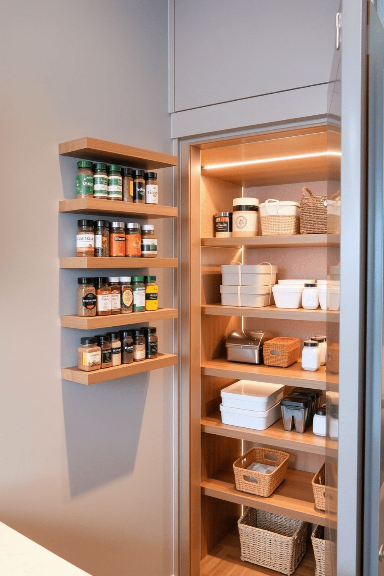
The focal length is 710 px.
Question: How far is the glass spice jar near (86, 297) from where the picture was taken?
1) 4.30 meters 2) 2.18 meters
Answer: 2) 2.18 meters

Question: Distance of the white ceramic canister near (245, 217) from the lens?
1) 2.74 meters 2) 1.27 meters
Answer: 1) 2.74 meters

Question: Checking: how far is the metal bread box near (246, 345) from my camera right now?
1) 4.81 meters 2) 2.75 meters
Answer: 2) 2.75 meters

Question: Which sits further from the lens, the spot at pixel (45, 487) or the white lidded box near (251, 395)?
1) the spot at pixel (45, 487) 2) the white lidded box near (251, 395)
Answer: 2) the white lidded box near (251, 395)

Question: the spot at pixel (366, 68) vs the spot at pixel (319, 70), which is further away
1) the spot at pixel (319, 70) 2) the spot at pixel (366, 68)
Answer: 1) the spot at pixel (319, 70)

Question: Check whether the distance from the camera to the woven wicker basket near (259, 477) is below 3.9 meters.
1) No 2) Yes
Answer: 2) Yes

